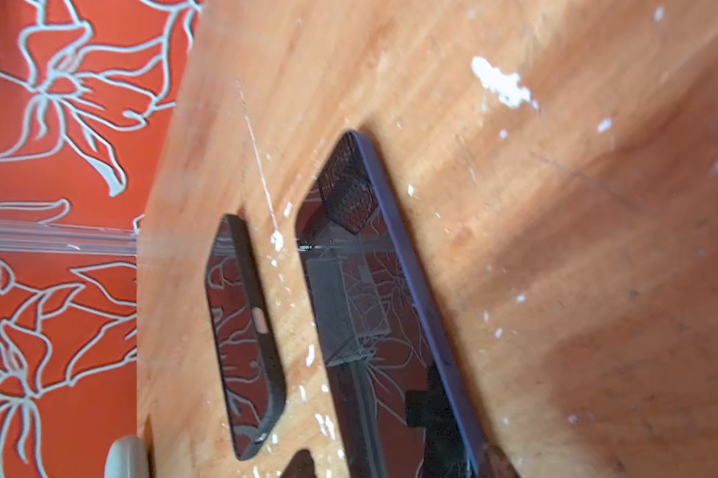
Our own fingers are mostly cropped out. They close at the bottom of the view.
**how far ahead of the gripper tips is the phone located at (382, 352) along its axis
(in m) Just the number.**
0.056

